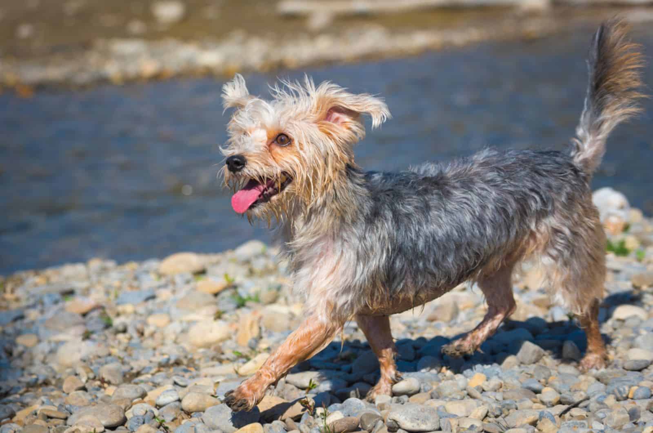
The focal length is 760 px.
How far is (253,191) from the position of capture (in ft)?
14.8

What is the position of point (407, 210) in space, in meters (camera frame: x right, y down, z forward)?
(0.52, -0.03, 4.84)

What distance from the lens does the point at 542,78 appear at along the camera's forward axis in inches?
774

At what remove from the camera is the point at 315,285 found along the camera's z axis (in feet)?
15.3

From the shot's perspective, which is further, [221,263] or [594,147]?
[221,263]

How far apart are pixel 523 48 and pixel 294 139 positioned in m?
21.2

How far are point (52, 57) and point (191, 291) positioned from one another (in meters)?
19.6

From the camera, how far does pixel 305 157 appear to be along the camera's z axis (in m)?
4.46

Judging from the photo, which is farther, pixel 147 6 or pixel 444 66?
pixel 147 6

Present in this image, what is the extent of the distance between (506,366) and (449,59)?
60.9ft

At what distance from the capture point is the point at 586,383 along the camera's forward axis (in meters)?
5.16

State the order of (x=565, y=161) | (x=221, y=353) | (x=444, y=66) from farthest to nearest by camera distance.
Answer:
1. (x=444, y=66)
2. (x=221, y=353)
3. (x=565, y=161)

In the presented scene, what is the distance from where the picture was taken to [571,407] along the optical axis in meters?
4.88

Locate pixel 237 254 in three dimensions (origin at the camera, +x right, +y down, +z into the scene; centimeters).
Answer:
(-107, 45, 915)

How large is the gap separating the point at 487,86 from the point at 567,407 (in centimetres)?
1537

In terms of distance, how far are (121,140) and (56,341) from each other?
10.4 meters

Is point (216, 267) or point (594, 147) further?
point (216, 267)

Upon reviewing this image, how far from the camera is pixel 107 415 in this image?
4996 mm

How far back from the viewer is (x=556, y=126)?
607 inches

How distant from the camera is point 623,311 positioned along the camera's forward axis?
6301mm

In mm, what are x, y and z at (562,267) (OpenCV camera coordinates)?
(1640, 356, 5297)

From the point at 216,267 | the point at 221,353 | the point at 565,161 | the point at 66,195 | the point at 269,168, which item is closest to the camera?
the point at 269,168

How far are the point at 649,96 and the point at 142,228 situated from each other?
8534mm
